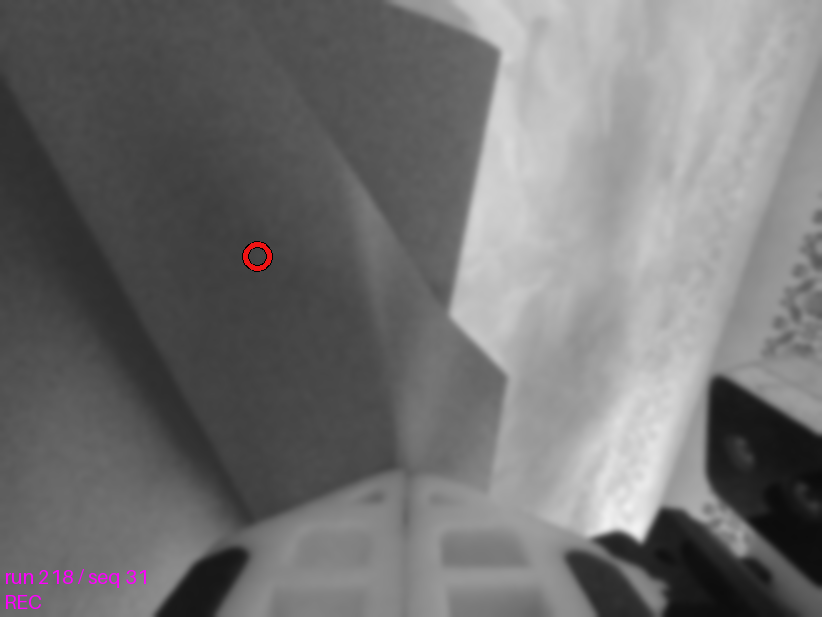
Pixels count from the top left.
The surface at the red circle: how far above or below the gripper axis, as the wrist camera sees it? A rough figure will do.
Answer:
Up: 5 cm.
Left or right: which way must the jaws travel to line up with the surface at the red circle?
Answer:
Left.
